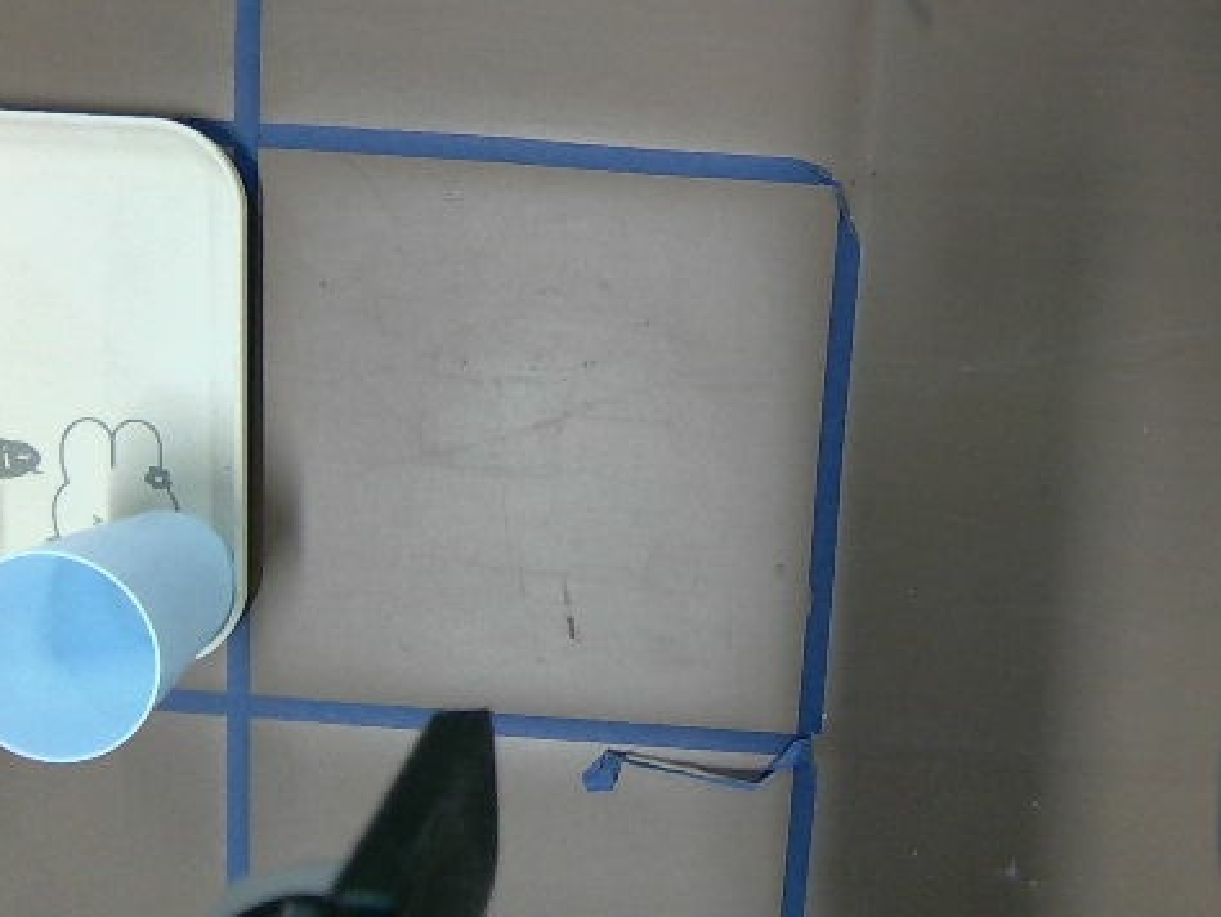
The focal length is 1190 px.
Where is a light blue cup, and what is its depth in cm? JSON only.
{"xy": [78, 632], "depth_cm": 46.8}
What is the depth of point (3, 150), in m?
0.47
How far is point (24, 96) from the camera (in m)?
0.47
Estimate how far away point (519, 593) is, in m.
0.49
